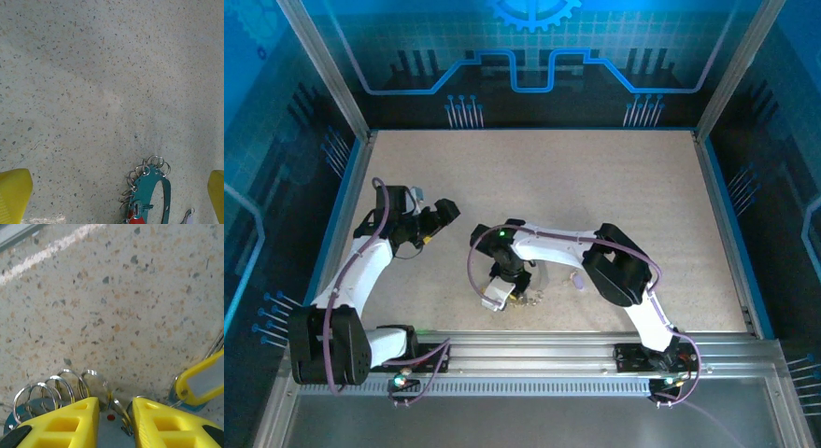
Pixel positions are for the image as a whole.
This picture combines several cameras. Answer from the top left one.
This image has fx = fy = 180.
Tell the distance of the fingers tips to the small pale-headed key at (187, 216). 14.5 inches
